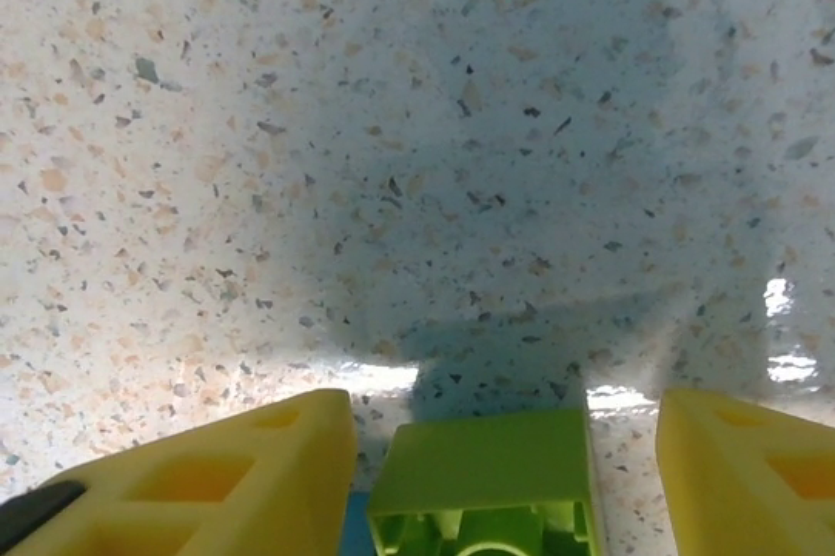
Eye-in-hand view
Along the camera's viewing axis, the lime green brick is 3 inches out.
